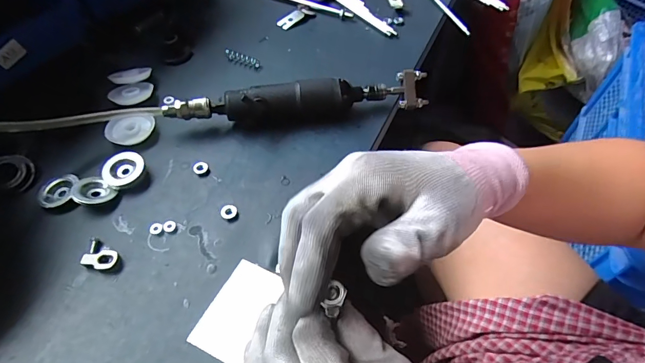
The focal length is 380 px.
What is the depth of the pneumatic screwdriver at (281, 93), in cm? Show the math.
Opposite edges: (161, 109), (415, 88)
Actual size across the view: about 28.4 cm
Size in pixels = sqrt((415 - 161)^2 + (109 - 88)^2) = 255 px
Depth = focal length * actual size / size in pixels = 380 * 28.4 / 255 = 42.3 cm
